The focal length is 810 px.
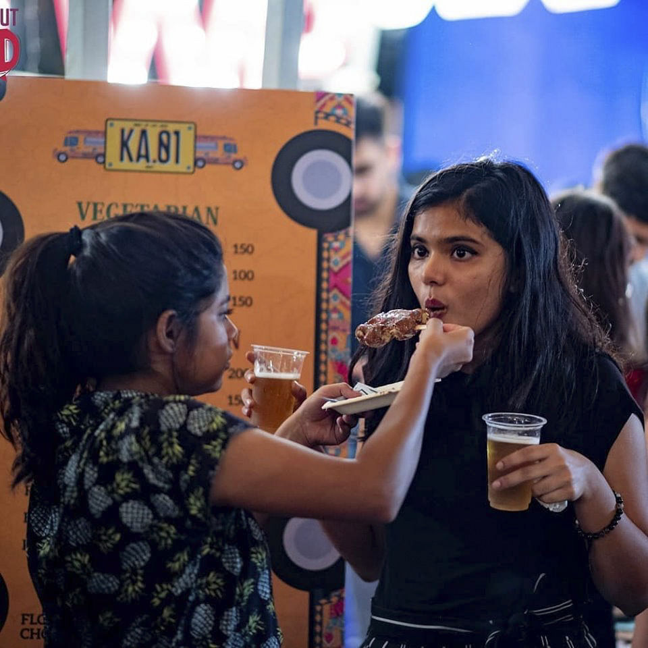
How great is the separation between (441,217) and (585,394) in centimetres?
56

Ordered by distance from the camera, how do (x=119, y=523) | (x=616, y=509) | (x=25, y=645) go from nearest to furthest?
1. (x=119, y=523)
2. (x=616, y=509)
3. (x=25, y=645)

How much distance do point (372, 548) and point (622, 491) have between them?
26.8 inches

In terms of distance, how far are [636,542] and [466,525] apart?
379 millimetres

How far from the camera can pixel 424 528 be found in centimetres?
196

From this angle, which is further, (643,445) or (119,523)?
(643,445)

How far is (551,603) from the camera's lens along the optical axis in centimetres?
185

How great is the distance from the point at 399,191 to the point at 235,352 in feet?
11.0

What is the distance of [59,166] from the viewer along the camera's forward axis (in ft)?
8.47

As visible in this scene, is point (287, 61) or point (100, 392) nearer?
point (100, 392)

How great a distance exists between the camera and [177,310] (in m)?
1.70

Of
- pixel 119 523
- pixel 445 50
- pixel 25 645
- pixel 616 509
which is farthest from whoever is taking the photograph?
pixel 445 50

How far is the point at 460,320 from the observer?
2.03 m

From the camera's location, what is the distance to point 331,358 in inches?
105

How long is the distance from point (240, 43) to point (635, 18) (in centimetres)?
334

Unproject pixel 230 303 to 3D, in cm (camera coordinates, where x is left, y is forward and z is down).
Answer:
(31, 265, -7)

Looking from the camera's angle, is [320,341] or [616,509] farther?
[320,341]

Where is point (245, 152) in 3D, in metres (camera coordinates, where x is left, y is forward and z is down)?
(0.26, 2.65, -0.56)

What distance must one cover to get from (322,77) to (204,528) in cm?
478

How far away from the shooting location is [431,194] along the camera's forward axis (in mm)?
2109

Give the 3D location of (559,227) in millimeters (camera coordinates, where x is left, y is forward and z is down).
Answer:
(-650, 2229, -266)

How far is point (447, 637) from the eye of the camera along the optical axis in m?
1.82

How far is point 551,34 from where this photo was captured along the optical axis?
551 centimetres
